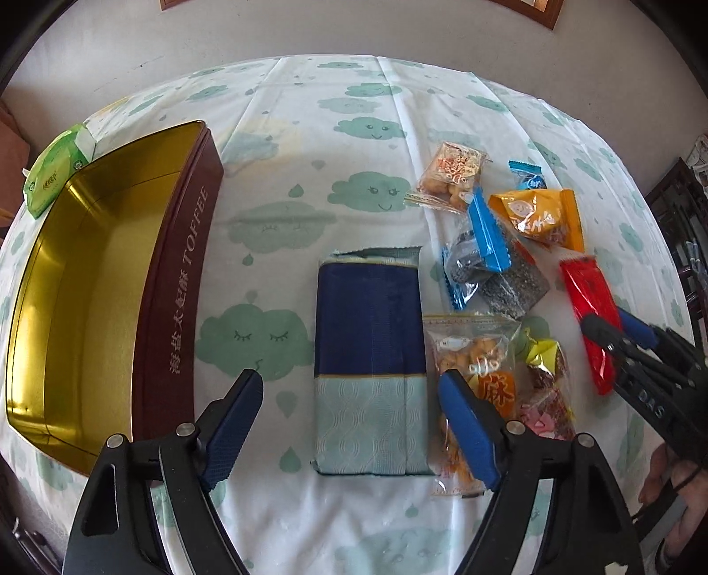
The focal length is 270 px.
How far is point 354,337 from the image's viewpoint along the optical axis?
13.0 centimetres

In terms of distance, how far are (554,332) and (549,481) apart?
10.5 centimetres

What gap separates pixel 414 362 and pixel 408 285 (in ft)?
0.134

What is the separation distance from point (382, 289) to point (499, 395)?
7.9 cm

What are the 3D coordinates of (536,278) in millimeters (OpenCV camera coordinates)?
(112, -13, 138)

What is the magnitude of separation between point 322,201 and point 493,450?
176mm

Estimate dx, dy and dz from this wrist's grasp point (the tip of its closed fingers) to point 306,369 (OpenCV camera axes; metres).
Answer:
(-0.024, 0.001, 0.008)

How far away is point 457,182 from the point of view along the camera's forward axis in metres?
0.173

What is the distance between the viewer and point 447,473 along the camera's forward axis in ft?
0.371

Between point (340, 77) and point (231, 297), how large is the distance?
333 millimetres

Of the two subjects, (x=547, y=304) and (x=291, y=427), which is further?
(x=547, y=304)

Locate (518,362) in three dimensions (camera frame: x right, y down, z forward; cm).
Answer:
(9.2, 3.4, 12.9)

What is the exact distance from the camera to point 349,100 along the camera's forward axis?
0.247 meters

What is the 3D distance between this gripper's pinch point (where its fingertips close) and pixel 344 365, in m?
0.008

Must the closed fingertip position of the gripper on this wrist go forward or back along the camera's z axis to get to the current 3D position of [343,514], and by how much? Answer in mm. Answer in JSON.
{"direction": "back", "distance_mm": 22}

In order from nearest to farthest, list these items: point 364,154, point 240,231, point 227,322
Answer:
point 227,322 → point 240,231 → point 364,154

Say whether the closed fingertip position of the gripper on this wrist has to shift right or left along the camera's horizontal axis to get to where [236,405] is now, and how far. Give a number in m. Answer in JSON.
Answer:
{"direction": "left", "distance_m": 0.040}

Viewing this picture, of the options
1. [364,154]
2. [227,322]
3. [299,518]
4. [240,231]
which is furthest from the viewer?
[364,154]

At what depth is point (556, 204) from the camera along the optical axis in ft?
0.462

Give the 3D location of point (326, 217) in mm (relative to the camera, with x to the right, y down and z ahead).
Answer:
(-18, -56, 176)

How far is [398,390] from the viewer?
0.396ft

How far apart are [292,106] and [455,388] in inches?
11.88

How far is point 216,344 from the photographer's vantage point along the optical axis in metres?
0.139

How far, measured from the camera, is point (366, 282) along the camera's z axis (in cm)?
14.1

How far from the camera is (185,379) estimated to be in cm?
12.1

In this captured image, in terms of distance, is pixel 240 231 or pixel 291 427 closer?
pixel 291 427

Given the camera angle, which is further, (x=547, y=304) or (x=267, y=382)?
(x=547, y=304)
